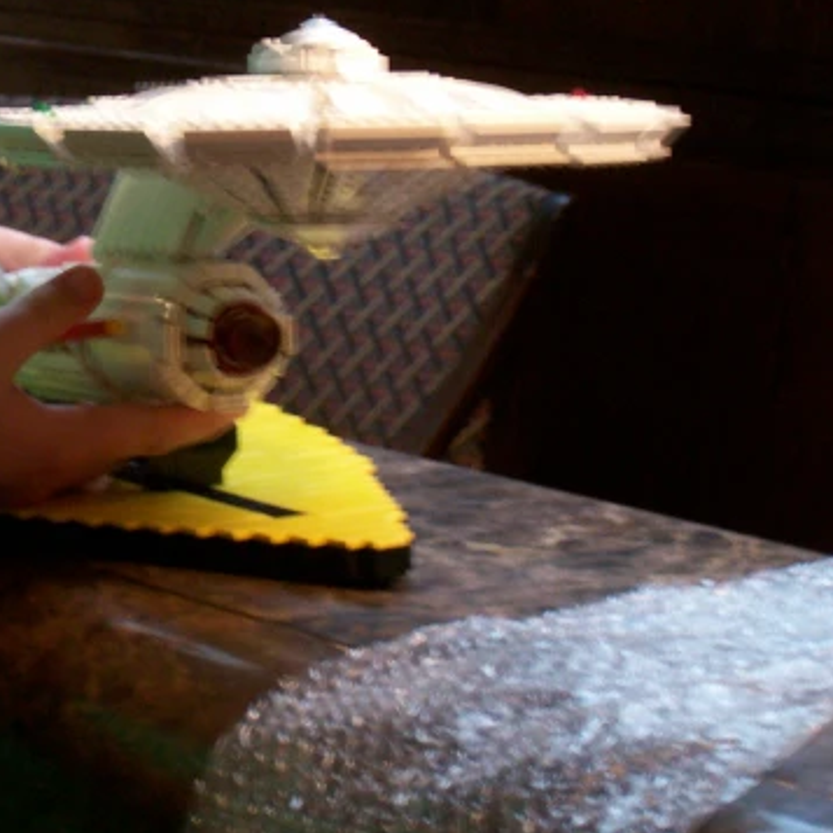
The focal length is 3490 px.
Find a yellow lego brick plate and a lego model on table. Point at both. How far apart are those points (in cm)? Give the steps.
Yellow lego brick plate: pixel (255, 512), depth ≈ 159.6 cm
Lego model on table: pixel (225, 311), depth ≈ 156.7 cm
Offset across the image ≈ 9.3 cm
Depth offset = 159.6 - 156.7 = 2.9 cm
Straight-line distance = √(offset across the image² + depth offset²) = √(9.3² + 2.9²) = 9.7 cm
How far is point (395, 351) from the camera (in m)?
2.230
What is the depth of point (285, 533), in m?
1.563
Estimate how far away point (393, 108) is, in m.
1.460
